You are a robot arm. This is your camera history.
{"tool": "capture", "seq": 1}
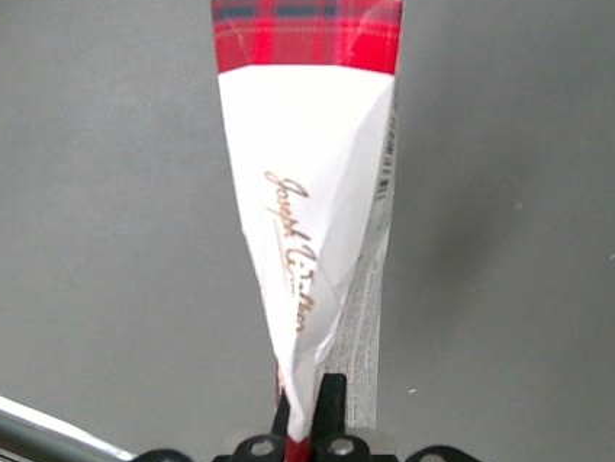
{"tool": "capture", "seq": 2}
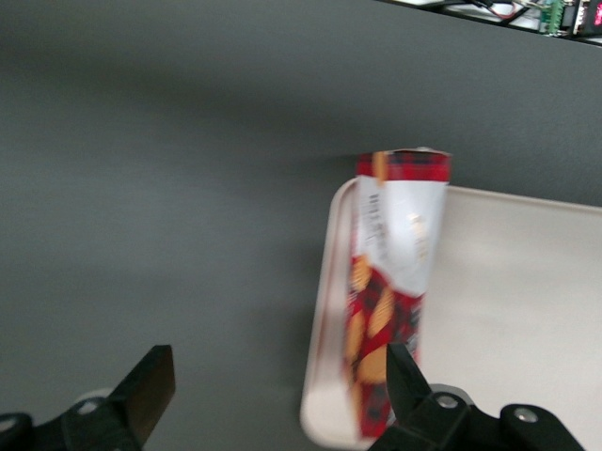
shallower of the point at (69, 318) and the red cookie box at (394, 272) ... the red cookie box at (394, 272)
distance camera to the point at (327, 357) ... 35.4 cm
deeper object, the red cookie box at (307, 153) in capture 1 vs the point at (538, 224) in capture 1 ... the point at (538, 224) in capture 1
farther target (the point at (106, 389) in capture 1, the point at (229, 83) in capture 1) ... the point at (106, 389) in capture 1
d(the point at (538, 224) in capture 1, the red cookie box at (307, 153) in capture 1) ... 46.7 cm
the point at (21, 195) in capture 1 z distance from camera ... 51.5 cm
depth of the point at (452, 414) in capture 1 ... 58.2 cm
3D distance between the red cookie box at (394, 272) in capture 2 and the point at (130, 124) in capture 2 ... 27.1 cm
